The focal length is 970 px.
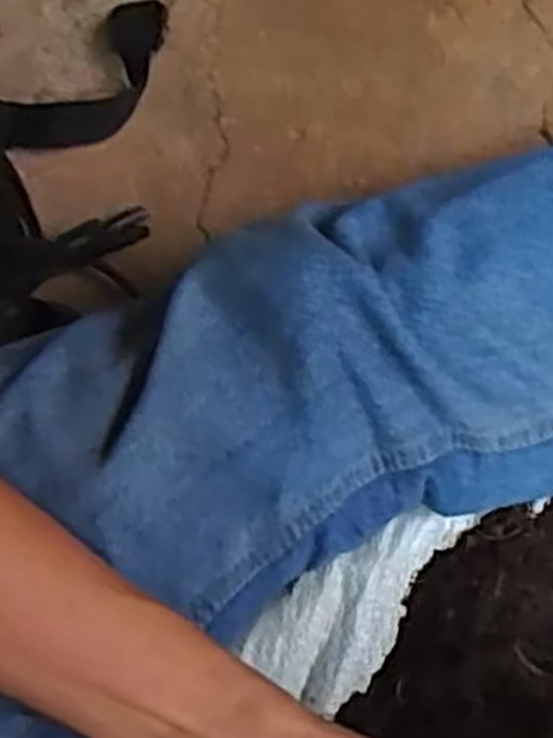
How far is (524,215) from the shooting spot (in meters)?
0.504

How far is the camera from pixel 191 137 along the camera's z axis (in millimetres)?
668

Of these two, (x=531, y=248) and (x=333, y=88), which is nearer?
(x=531, y=248)

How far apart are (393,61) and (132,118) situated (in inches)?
7.47

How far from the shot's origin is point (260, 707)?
0.395 m

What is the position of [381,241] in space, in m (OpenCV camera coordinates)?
(0.056, -0.068, 0.509)

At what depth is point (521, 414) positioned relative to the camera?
481mm

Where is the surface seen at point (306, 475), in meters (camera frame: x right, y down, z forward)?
(0.014, 0.047, 0.443)

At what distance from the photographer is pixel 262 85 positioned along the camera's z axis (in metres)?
0.676

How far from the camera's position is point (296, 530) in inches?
17.82

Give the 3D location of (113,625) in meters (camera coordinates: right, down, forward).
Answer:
(-0.064, 0.101, 0.401)

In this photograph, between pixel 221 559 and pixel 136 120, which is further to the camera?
pixel 136 120

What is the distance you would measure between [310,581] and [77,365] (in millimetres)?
159

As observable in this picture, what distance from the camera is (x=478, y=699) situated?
466 millimetres

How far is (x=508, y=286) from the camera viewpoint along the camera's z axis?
0.489 m

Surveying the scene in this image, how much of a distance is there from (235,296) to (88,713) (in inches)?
7.28

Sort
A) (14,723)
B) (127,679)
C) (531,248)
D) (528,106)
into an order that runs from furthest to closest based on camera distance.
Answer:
(528,106), (531,248), (14,723), (127,679)

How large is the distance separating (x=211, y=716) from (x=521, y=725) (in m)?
0.151

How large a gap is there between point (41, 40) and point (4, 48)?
2.9 centimetres

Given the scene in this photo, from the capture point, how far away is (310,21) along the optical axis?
0.699 metres

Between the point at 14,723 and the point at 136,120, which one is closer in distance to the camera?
the point at 14,723

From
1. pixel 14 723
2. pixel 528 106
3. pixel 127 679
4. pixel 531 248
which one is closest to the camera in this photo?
pixel 127 679

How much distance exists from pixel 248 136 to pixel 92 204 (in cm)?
11.5
